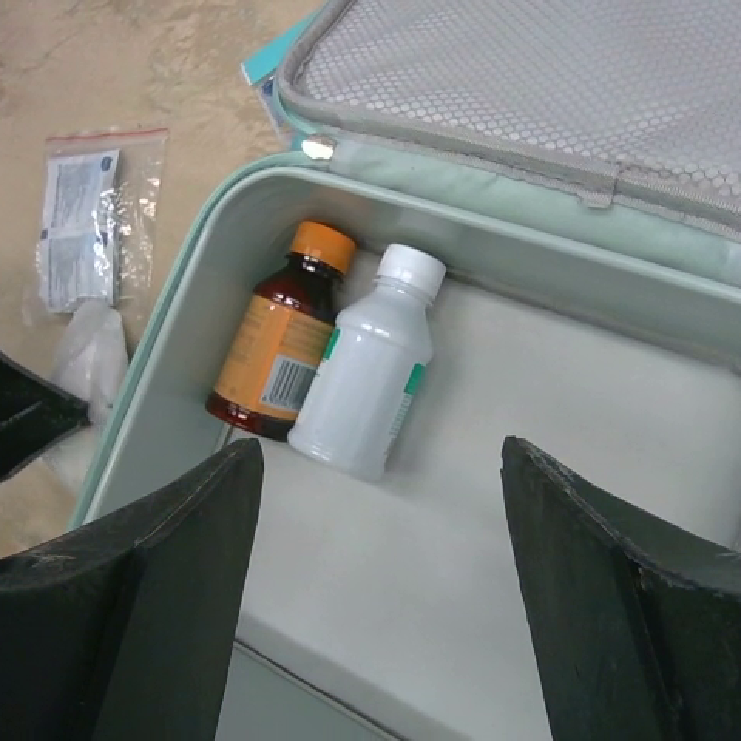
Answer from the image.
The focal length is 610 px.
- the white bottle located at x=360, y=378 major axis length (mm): 98
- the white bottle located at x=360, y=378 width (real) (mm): 42
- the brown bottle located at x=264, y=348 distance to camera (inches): 10.5
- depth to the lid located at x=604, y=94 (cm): 21.1
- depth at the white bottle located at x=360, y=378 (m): 0.253
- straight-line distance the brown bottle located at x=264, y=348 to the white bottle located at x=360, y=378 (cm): 4.6
